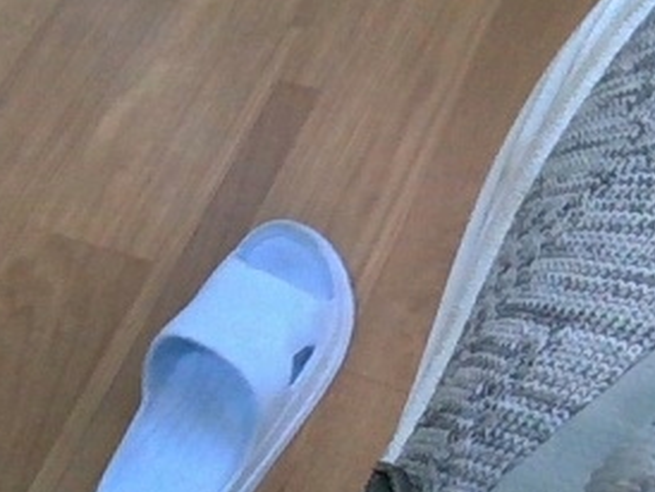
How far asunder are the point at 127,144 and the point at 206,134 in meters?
0.06

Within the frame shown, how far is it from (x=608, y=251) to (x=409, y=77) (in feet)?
2.03

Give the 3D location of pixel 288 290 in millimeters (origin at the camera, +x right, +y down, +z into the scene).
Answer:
(-23, 26, 564)

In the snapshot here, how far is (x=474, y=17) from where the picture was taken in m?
0.72

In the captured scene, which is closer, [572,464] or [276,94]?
[572,464]

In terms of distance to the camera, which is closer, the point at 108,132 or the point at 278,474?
the point at 278,474

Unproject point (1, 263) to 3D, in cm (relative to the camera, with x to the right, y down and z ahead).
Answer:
(-23.7, 1.3, 69.4)

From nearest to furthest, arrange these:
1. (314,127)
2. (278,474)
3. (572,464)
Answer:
(572,464)
(278,474)
(314,127)

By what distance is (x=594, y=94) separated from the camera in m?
0.12

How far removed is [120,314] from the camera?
0.65m

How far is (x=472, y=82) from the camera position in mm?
686

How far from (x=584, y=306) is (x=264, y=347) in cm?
46.1

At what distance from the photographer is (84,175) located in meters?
0.72

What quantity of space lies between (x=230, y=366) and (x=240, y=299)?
45 millimetres

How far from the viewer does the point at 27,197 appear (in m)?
0.72

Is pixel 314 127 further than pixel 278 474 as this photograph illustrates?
Yes

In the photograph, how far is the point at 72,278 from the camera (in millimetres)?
673

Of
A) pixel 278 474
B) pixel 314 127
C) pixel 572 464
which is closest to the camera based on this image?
pixel 572 464

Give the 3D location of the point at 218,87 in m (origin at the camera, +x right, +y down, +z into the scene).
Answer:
(-0.083, -0.120, 0.734)

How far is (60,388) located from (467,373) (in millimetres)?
570

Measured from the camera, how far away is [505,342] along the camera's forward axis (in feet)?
0.31

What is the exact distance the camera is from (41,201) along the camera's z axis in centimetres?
71.5

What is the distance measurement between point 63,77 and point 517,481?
75.2 cm
